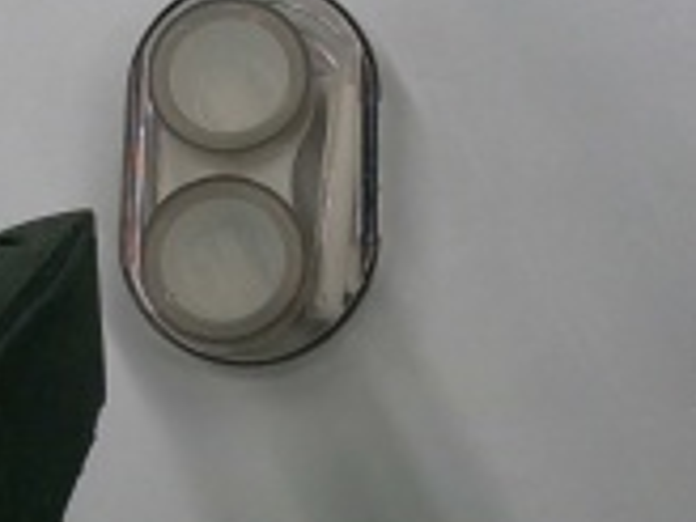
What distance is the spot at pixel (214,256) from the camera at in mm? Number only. 147
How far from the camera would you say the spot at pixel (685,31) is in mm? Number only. 169
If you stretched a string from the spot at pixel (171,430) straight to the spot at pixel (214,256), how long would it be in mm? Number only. 33
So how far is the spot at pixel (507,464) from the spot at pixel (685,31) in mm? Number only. 85
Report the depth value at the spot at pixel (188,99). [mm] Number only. 148
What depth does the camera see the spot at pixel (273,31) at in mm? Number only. 149
